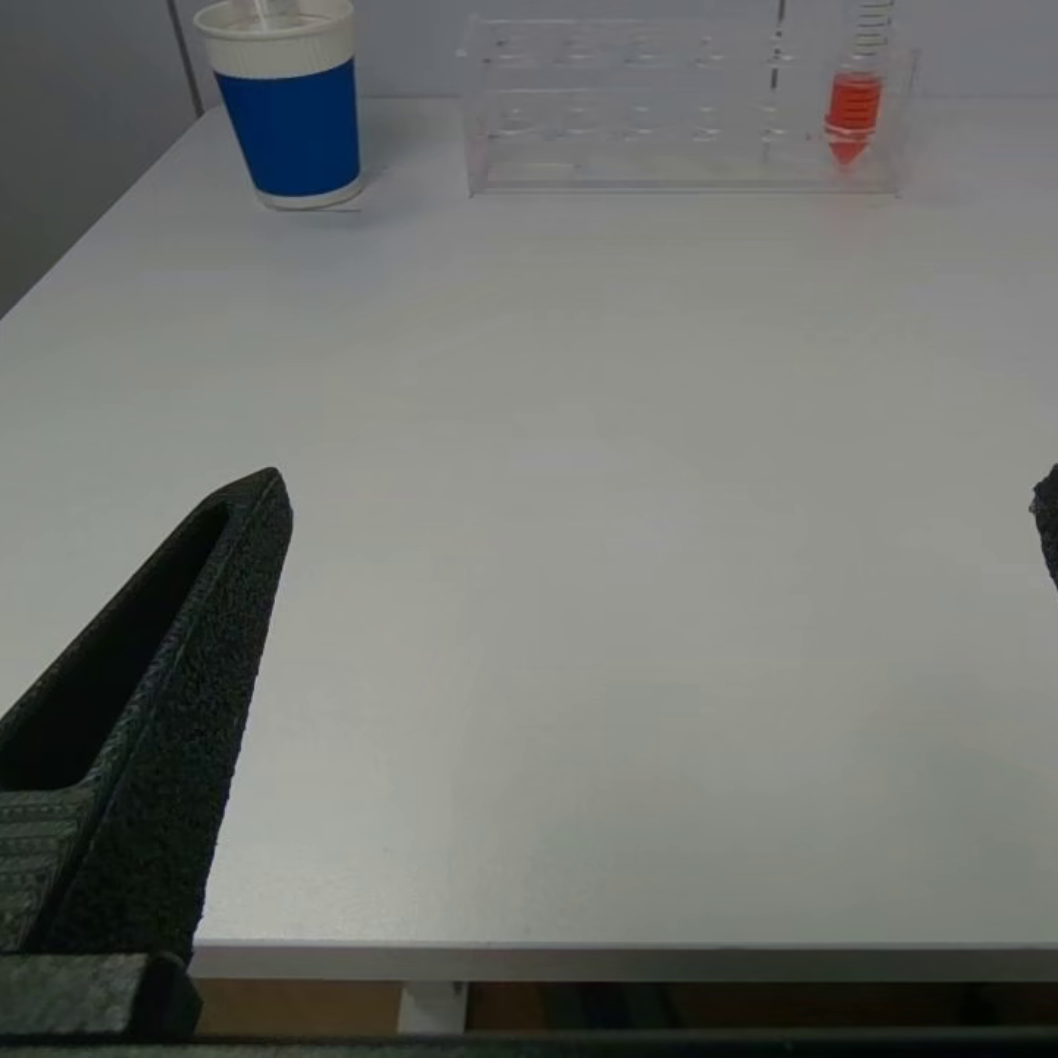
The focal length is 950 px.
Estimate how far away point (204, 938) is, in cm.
21.0
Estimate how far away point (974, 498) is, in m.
0.322
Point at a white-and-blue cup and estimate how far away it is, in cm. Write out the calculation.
Location: (282, 46)
Endpoints: (227, 106), (356, 100)
Span in pixels = sqrt((356 - 227)**2 + (106 - 100)**2) = 129 px
True span ~ 6.5 cm
Distance from the camera = focal length * true span / span in pixels = 950 * 6.5 / 129 = 47.9 cm
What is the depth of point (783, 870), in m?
0.221
